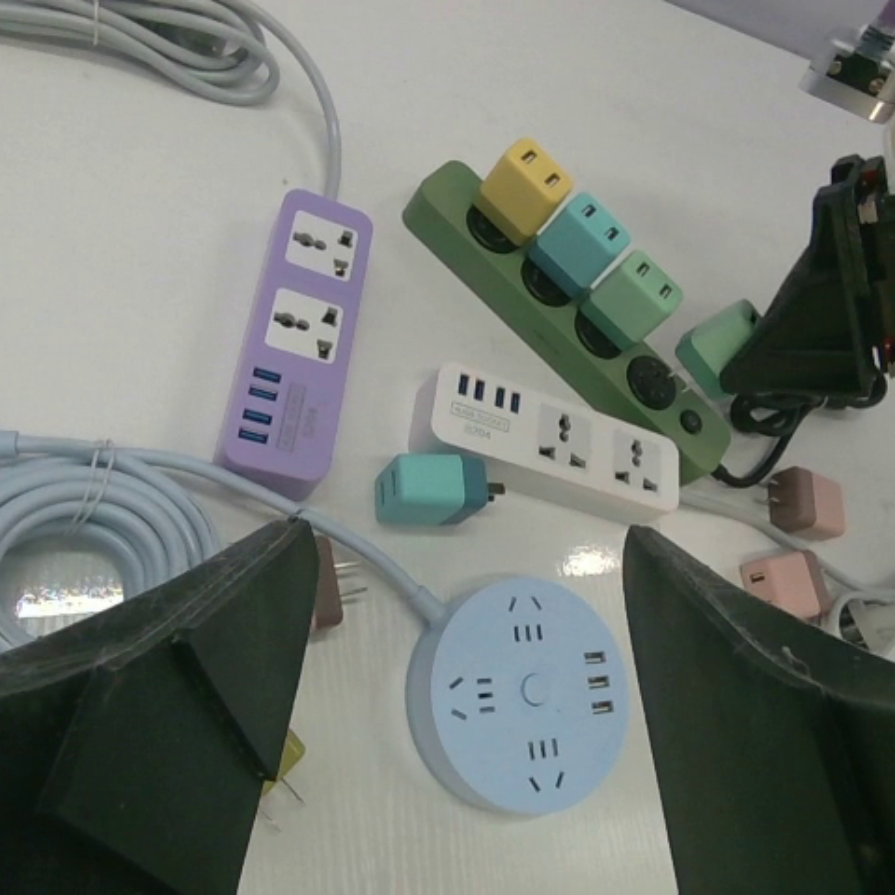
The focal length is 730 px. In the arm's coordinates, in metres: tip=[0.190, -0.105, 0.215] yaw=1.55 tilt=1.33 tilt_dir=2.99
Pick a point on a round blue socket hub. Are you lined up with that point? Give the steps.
Round blue socket hub: at (515, 679)
Spot straight below the gripper: (269, 655)
Gap right in the image ~ 0.108 m
Gap up in the image ~ -0.007 m
Image right, in the arm's axes = (cos(yaw), sin(yaw)) = (cos(1.55), sin(1.55)) = (0.021, 1.000)
Image up, in the arm's axes = (-sin(yaw), cos(yaw)) = (-1.000, 0.021)
Move = gap right * image right + gap up * image up = 0.108 * (0.021, 1.000) + (-0.007) * (-1.000, 0.021) = (0.009, 0.108) m
Goal = tip + move = (0.190, -0.105) + (0.009, 0.108) = (0.199, 0.003) m
Length of the move = sqrt(0.009**2 + 0.108**2) = 0.108 m
Lined up (within 0.02 m)? 0.108 >= 0.02, so no
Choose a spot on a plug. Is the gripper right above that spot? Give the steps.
Plug: at (426, 489)
Spot straight below the gripper: (269, 655)
Gap right in the image ~ 0.055 m
Gap up in the image ~ 0.075 m
Image right, in the arm's axes = (cos(yaw), sin(yaw)) = (cos(1.55), sin(1.55)) = (0.021, 1.000)
Image up, in the arm's axes = (-sin(yaw), cos(yaw)) = (-1.000, 0.021)
Move = gap right * image right + gap up * image up = 0.055 * (0.021, 1.000) + 0.075 * (-1.000, 0.021) = (-0.074, 0.057) m
Goal = tip + move = (0.190, -0.105) + (-0.074, 0.057) = (0.116, -0.048) m
Length of the move = sqrt((-0.074)**2 + 0.057**2) = 0.093 m
Lined up (within 0.02 m)? 0.093 >= 0.02, so no
